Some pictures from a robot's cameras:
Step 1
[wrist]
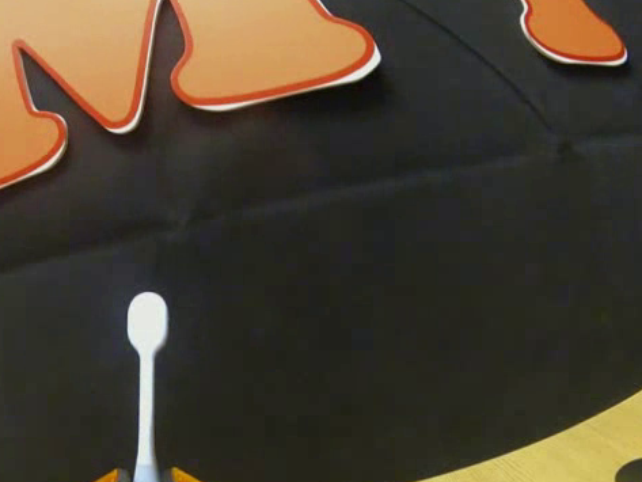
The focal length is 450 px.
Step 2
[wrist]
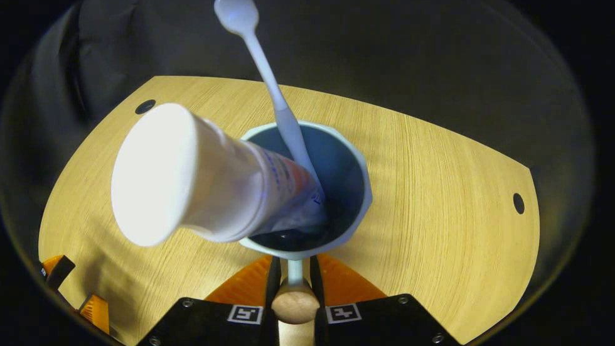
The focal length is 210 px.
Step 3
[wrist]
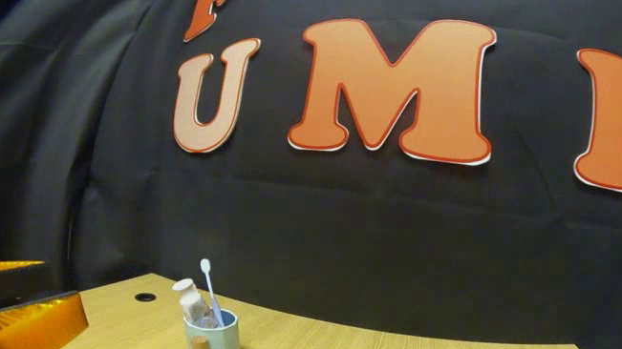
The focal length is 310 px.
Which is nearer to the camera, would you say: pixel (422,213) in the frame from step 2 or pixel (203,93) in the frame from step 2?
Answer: Of pixel (422,213) in the frame from step 2 and pixel (203,93) in the frame from step 2, the camera is closer to pixel (422,213) in the frame from step 2.
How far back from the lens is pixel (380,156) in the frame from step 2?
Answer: The distance from the camera to pixel (380,156) in the frame from step 2 is 11.3 in.
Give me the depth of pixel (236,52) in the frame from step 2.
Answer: The picture puts pixel (236,52) in the frame from step 2 at a depth of 11.4 in.
